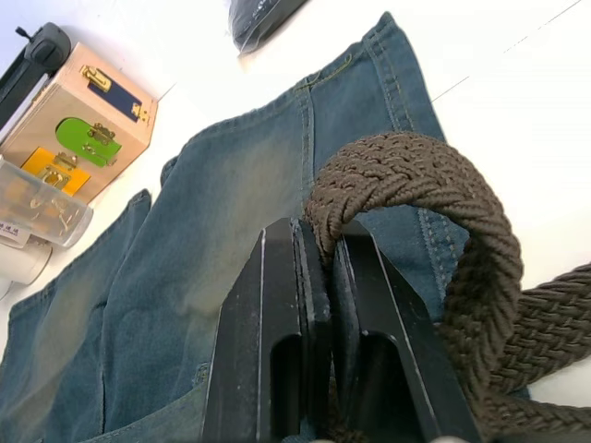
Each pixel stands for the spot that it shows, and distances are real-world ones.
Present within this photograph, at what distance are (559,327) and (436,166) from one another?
0.216 feet

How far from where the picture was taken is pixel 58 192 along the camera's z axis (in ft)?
1.622

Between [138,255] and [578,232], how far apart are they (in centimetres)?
29.2

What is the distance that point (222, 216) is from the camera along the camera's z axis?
0.261 m

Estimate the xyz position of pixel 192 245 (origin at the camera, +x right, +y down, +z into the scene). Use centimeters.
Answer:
(-7.3, 2.3, 26.4)

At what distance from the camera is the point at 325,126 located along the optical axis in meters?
0.233

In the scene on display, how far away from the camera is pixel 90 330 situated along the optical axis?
304 mm

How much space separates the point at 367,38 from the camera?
0.245 m

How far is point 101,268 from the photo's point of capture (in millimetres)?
394

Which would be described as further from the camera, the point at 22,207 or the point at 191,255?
the point at 22,207

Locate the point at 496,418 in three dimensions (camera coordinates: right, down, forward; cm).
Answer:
(5.4, 5.5, 9.4)

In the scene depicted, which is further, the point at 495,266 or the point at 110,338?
the point at 110,338

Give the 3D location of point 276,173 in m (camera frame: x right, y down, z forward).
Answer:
(-0.011, -0.028, 0.246)

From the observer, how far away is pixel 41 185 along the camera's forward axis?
477 mm

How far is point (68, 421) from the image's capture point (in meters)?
0.270

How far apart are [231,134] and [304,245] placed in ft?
0.883

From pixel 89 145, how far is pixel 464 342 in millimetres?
525

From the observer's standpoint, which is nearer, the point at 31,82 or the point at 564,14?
the point at 564,14

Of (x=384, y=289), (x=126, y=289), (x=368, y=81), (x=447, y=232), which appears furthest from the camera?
(x=126, y=289)

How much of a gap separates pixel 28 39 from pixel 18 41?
1.6 cm

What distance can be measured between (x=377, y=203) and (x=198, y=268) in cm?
19.6

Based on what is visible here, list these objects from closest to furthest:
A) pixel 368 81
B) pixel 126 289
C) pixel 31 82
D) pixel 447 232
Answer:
pixel 447 232
pixel 368 81
pixel 126 289
pixel 31 82

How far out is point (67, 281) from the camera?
1.432ft
